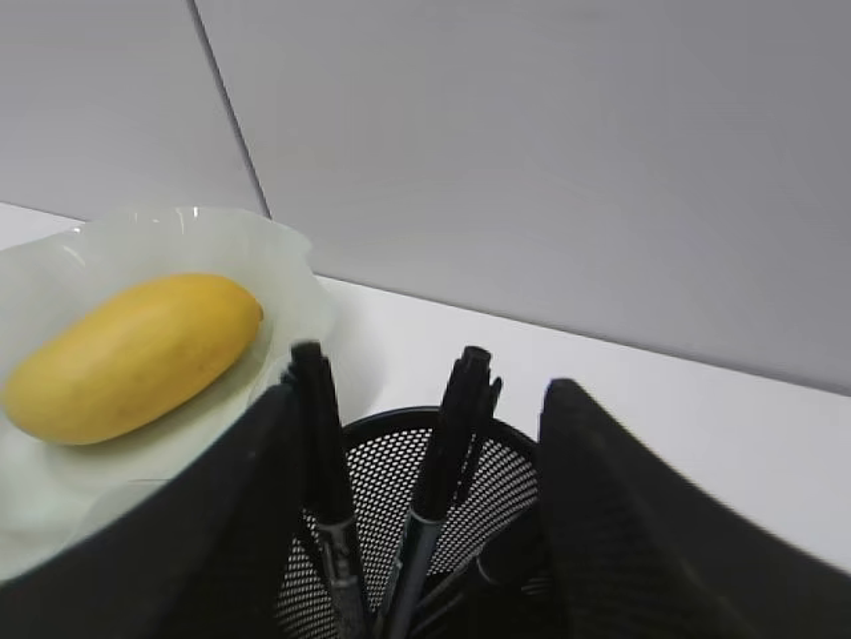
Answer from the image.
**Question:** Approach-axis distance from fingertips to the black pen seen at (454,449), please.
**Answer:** 3.2 cm

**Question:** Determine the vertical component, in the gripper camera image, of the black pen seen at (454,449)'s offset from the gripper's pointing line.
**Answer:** Down by 2.9 cm

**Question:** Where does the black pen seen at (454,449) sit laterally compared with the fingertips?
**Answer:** Right by 0.8 cm

